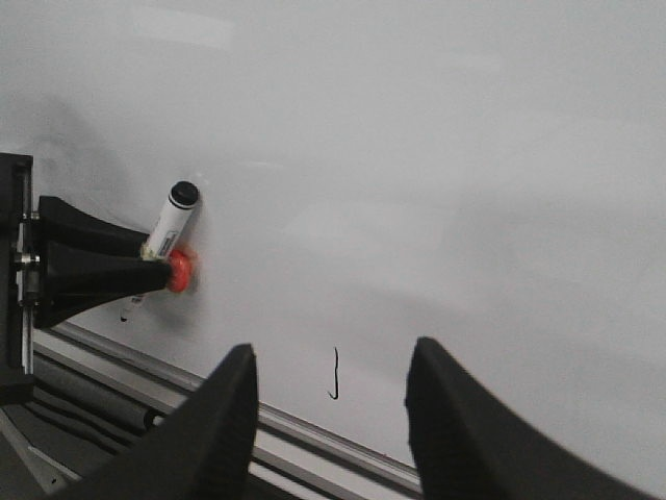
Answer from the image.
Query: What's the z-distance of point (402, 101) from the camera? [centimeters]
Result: 21cm
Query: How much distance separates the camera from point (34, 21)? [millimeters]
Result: 284mm
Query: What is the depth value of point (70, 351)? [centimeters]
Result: 52cm
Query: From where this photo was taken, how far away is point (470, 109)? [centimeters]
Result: 20cm
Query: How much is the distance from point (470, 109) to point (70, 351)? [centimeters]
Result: 49cm
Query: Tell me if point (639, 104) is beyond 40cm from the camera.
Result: No
